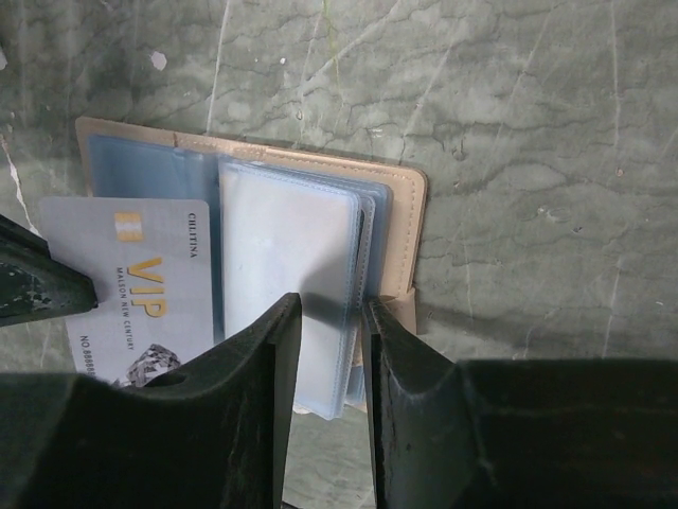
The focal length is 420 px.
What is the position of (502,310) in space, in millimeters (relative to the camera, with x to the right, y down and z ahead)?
(52, 20, 140)

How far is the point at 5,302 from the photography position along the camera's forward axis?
0.458ft

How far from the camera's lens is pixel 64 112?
0.625 ft

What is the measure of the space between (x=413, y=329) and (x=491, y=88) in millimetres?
85

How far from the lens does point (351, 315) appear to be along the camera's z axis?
0.146 metres

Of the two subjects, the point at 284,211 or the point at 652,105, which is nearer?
the point at 652,105

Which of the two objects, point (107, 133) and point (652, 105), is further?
point (107, 133)

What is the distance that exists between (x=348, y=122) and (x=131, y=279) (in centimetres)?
9.9

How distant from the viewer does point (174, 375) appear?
76 mm

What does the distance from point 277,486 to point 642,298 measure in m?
0.114

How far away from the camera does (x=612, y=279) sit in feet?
0.402

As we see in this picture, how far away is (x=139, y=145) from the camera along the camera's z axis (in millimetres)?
175

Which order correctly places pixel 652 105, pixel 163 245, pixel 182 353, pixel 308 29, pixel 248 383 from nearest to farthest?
1. pixel 248 383
2. pixel 652 105
3. pixel 308 29
4. pixel 163 245
5. pixel 182 353

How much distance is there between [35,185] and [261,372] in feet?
0.683

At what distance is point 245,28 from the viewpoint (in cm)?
14.1

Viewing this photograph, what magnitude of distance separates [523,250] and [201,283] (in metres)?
0.120

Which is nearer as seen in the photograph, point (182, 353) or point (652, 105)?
point (652, 105)

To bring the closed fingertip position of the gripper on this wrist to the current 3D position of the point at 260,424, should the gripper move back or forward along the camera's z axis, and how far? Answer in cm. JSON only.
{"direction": "back", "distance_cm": 6.9}

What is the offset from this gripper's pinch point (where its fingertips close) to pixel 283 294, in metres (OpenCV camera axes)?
(-0.021, -0.001, 0.007)

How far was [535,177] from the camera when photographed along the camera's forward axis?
12.1cm

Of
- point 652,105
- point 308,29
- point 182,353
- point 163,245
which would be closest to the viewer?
point 652,105

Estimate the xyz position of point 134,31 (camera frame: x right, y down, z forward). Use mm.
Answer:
(-82, -85, 159)

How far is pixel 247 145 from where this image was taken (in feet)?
0.509

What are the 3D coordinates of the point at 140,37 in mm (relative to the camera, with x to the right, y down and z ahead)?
(-80, -82, 159)

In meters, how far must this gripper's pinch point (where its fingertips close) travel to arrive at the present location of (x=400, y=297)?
0.022

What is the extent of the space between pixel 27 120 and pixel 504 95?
0.220 metres

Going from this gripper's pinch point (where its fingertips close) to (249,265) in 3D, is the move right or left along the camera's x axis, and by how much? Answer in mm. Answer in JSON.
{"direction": "left", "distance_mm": 34}
